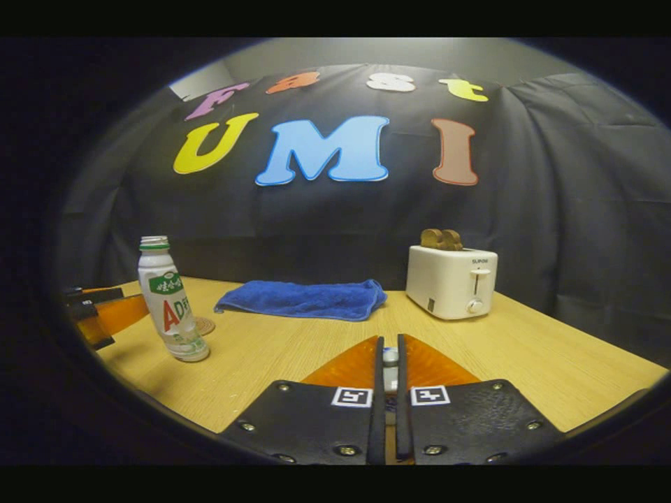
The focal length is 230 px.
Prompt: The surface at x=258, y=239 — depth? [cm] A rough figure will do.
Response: About 63 cm from the camera.

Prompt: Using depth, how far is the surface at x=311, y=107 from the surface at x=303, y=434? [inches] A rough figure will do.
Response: Straight line: 32 in.

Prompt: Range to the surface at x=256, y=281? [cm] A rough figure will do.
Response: I'd estimate 55 cm.

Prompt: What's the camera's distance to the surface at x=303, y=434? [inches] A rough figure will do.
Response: It's 2 in away.

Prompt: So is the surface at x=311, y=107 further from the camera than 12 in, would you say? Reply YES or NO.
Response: YES

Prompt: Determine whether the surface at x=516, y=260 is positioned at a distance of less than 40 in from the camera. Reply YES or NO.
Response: YES

